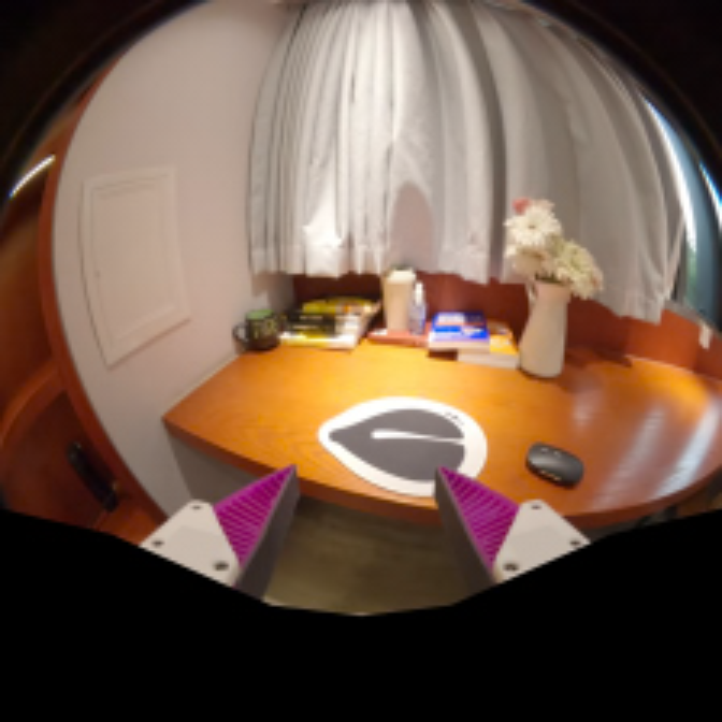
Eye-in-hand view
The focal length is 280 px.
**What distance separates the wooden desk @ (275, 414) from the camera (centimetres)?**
49.9 centimetres

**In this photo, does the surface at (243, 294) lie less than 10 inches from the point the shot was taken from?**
no

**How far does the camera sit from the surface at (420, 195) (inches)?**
22.8 inches

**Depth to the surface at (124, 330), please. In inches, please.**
14.6 inches

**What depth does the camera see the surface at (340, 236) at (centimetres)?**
60.3 centimetres

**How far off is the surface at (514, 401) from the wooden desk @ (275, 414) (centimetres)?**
45.9 centimetres

